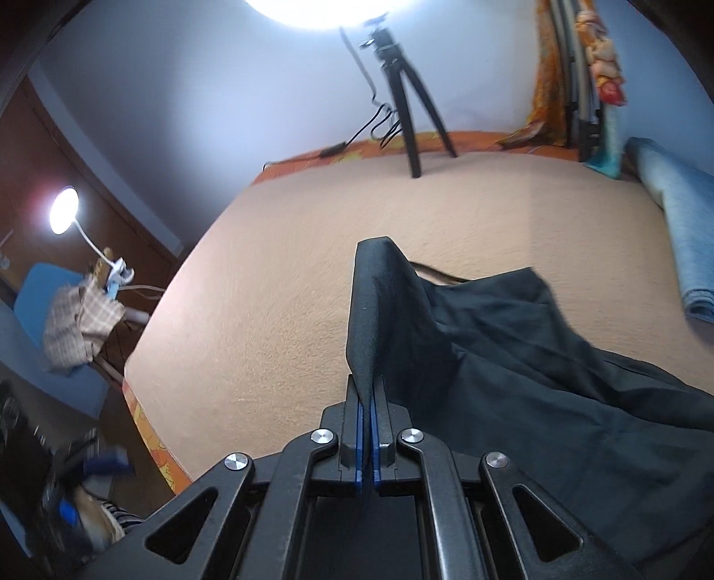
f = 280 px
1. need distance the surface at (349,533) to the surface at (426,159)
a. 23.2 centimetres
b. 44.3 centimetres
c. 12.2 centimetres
b
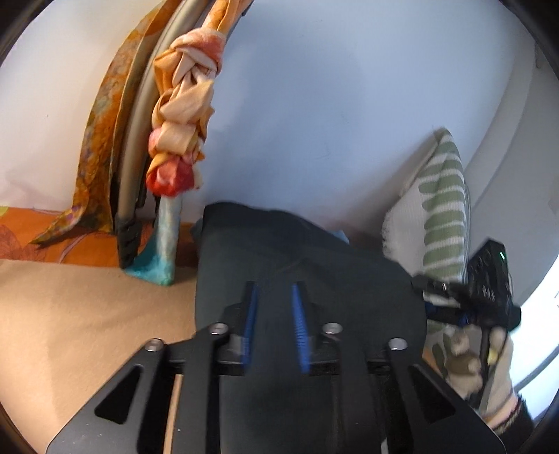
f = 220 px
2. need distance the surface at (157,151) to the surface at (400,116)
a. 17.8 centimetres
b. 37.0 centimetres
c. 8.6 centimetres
b
